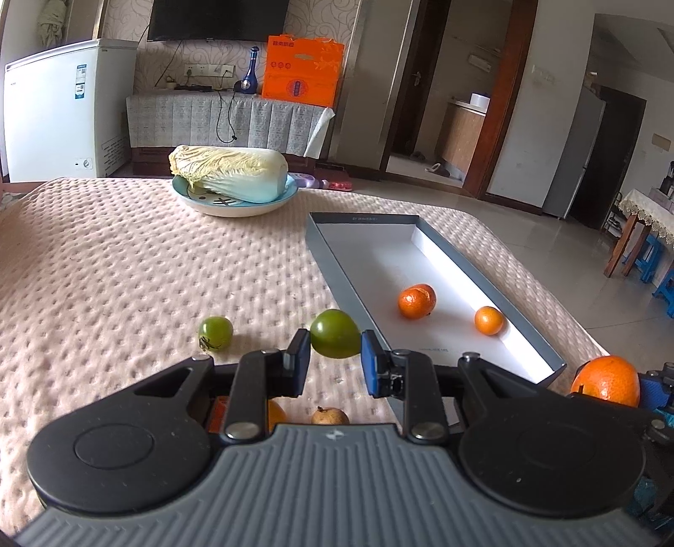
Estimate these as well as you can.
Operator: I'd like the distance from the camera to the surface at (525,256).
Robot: 1818 millimeters
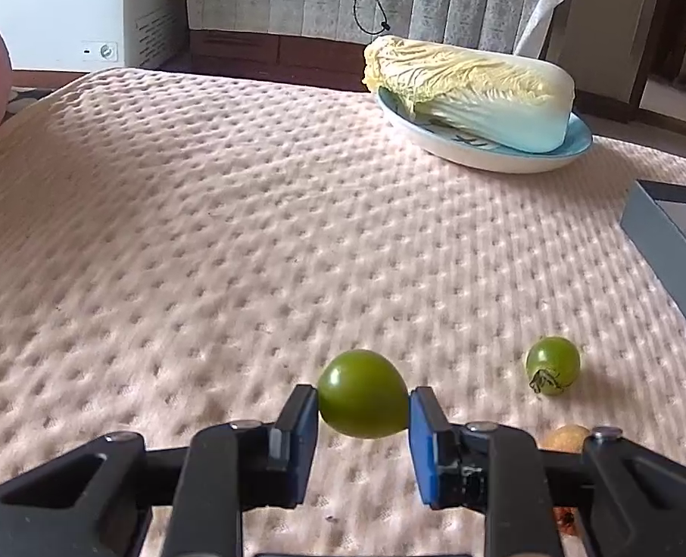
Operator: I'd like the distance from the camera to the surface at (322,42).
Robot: 1733 millimeters
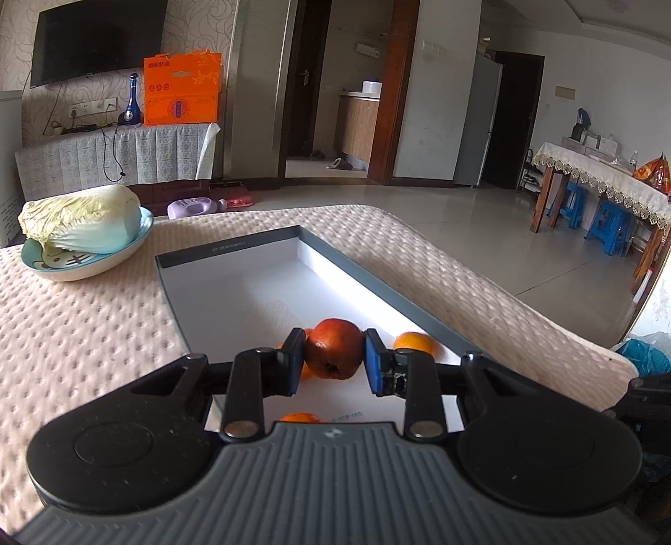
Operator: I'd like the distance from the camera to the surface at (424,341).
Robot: 233 millimeters
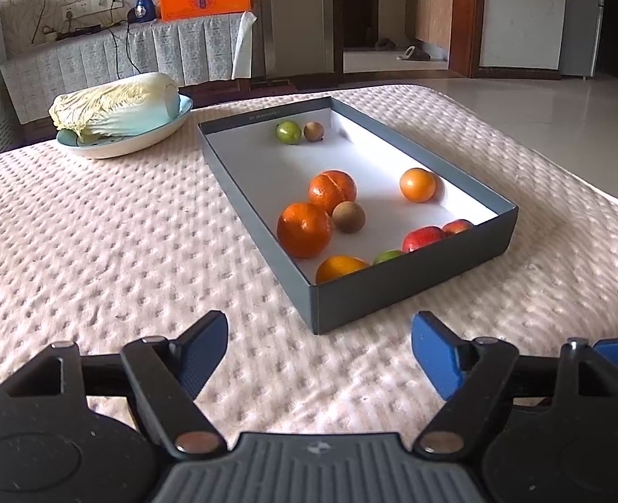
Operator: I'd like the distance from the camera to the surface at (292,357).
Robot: 240 millimeters
